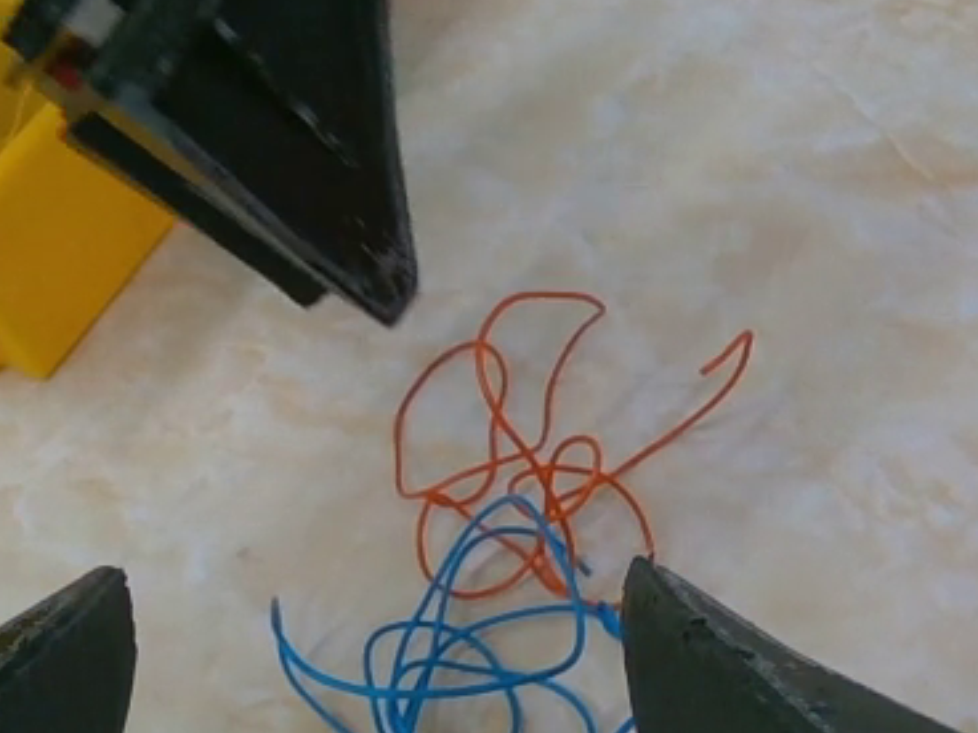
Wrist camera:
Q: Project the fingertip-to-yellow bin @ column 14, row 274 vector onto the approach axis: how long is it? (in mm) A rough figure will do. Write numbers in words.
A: One hundred eighty-three millimetres
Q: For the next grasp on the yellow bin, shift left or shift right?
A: Left
